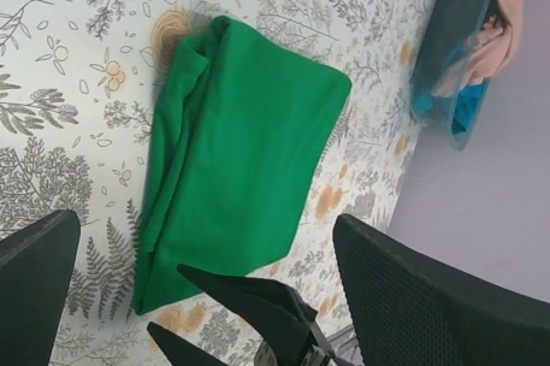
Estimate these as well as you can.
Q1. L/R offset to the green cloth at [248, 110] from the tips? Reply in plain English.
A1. I need to move sideways to line up with the green cloth at [248, 110], and the move is 33 mm right.

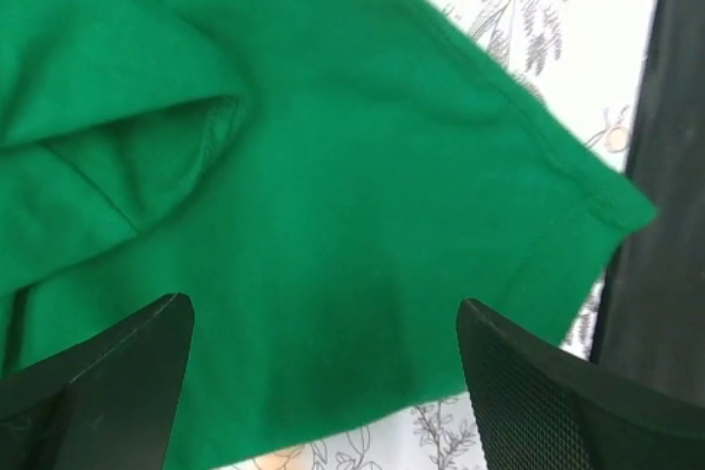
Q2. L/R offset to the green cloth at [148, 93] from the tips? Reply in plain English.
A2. I need to move sideways to line up with the green cloth at [148, 93], and the move is 49 mm left.

